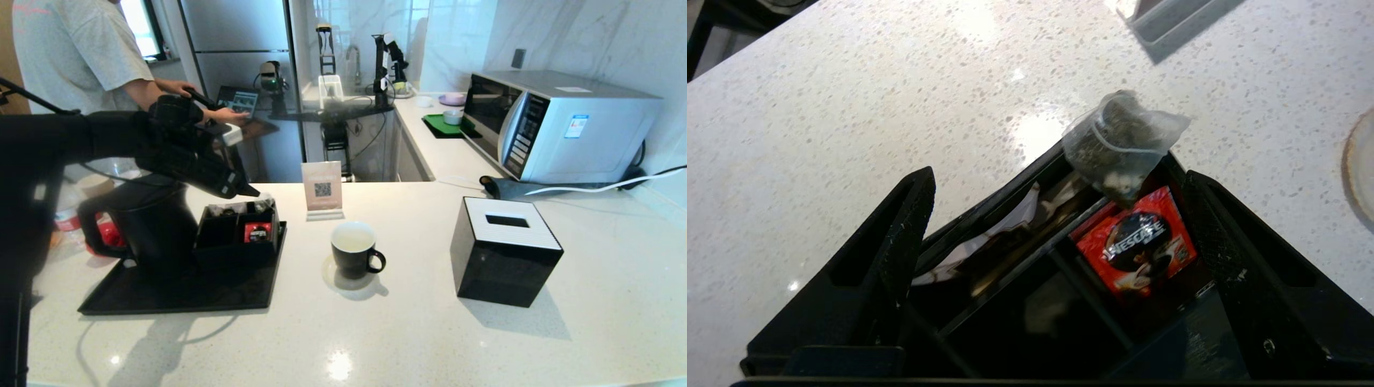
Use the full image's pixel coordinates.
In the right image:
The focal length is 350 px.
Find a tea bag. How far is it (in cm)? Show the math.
Pixel: (1124, 142)
Edges: (1088, 182), (1142, 106)
Size in pixels = √((1142 - 1088)² + (182 - 106)²) = 93 px
Actual size ≈ 4.3 cm
Distance from the camera = focal length × actual size / size in pixels = 350 × 4.3 / 93 = 16.2 cm
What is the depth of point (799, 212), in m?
0.297
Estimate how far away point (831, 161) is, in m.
0.297
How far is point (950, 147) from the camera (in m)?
0.288
